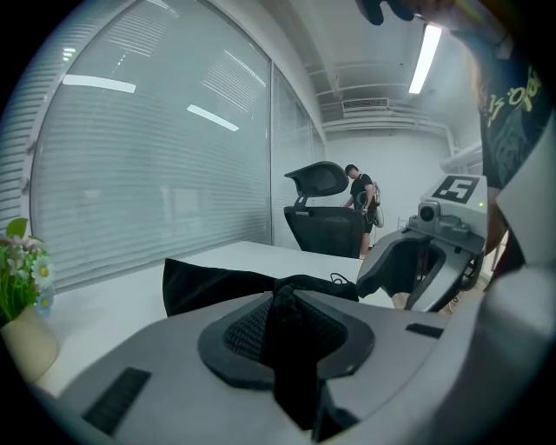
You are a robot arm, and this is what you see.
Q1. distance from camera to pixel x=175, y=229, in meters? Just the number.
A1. 0.400

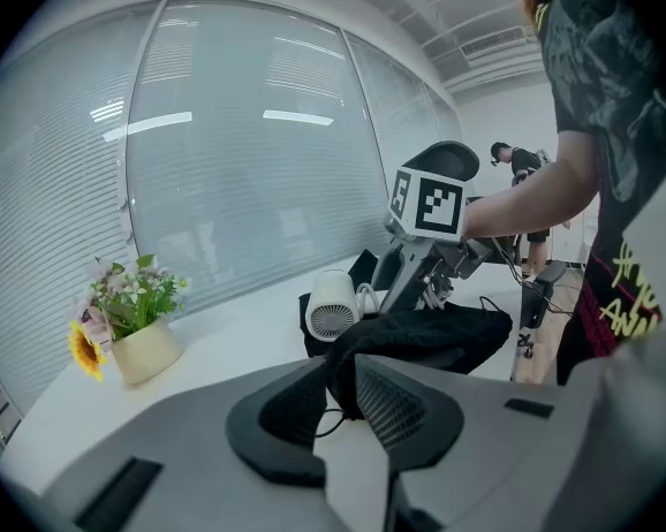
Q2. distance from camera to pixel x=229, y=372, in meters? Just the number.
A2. 0.195

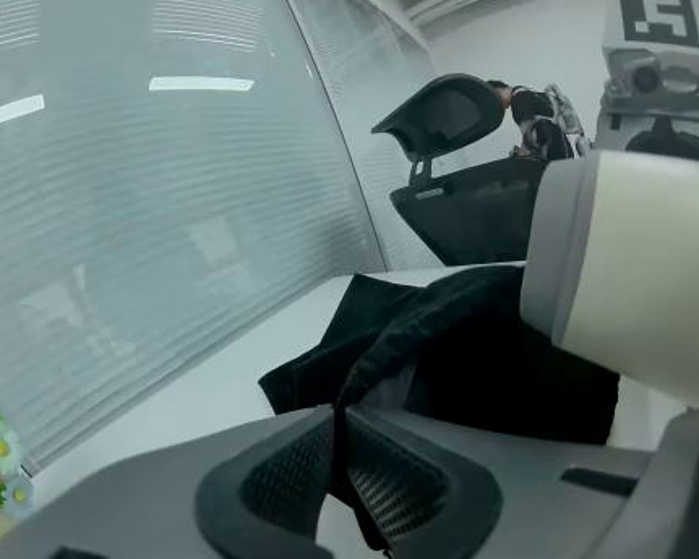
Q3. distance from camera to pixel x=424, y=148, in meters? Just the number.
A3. 0.572

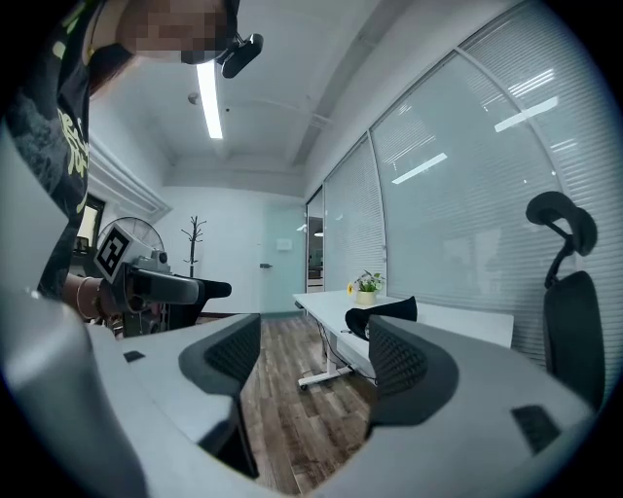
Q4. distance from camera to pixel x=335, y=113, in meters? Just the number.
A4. 1.897

